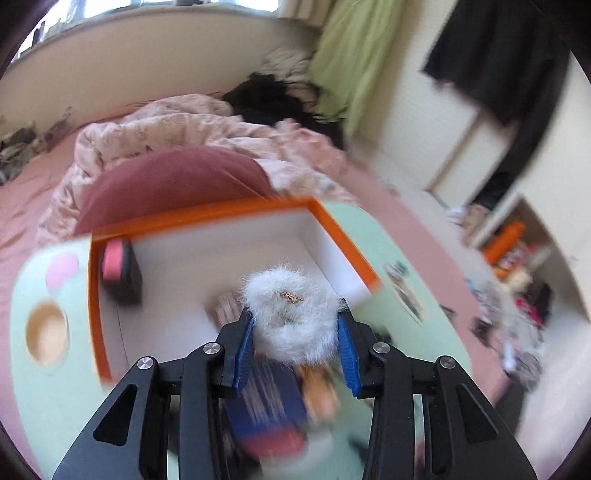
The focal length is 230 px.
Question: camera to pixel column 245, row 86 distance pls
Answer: 83.2 centimetres

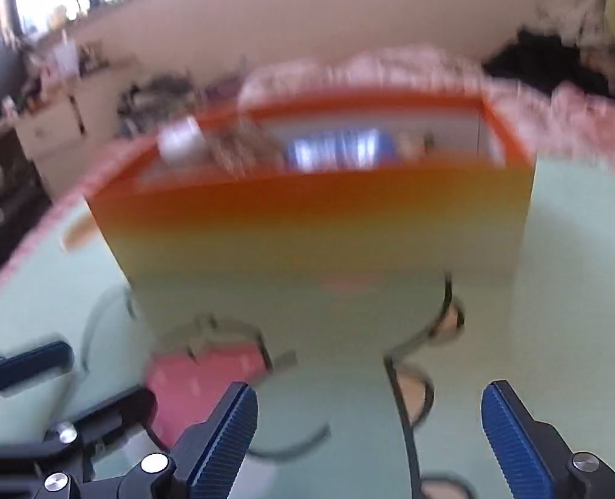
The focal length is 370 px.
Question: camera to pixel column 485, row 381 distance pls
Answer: 14.6 centimetres

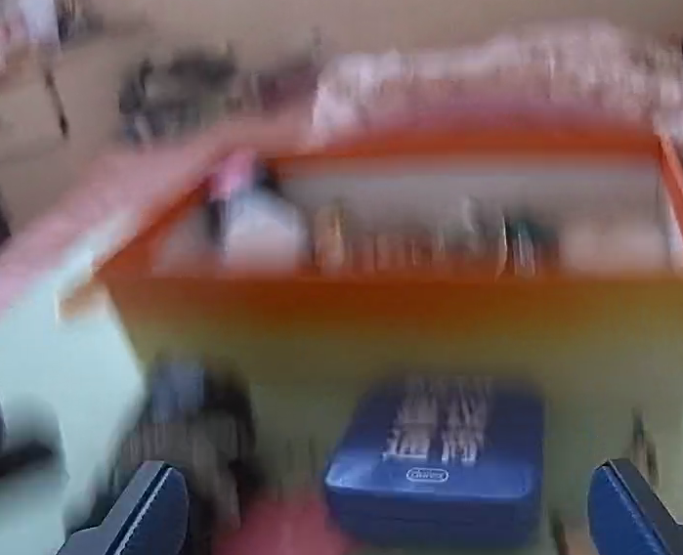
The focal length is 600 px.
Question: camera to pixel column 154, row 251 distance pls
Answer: 28.6 centimetres

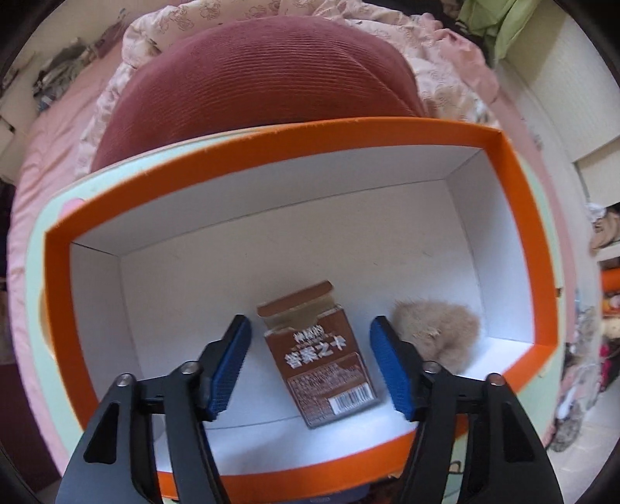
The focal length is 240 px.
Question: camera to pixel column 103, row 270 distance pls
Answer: 10.1 centimetres

